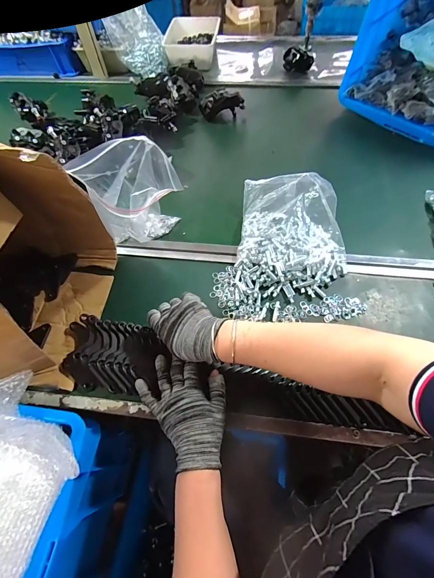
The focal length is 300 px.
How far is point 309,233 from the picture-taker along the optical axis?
1.845 feet

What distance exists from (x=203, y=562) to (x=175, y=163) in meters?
0.756

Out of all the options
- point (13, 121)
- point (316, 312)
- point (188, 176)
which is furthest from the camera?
point (13, 121)

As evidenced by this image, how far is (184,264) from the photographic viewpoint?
585 mm

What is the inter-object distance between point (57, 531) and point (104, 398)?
0.538 ft

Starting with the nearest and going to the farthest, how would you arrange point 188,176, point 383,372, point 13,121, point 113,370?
point 383,372 < point 113,370 < point 188,176 < point 13,121

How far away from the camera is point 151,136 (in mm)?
744

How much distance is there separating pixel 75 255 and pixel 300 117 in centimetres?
70.6

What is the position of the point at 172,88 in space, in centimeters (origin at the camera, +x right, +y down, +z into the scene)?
(-12.2, -54.5, 81.5)

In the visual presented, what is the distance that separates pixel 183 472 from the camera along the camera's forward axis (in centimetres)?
37.2

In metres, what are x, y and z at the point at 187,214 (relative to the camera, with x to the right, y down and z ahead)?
(-0.065, -0.167, 0.669)

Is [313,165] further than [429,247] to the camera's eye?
Yes

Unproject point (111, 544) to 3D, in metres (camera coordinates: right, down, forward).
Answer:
(-0.253, 0.611, 0.717)

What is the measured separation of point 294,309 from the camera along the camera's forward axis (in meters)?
0.525

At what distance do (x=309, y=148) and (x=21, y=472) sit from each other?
85.1cm

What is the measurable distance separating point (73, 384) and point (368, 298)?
0.519 m

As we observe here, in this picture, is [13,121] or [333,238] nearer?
[333,238]

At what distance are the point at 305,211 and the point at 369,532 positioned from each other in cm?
47.2

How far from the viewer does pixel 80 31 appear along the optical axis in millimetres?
865

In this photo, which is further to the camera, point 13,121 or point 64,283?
point 13,121

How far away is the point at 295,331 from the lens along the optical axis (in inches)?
14.08

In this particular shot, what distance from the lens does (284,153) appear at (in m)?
0.754

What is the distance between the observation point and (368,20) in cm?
65.7
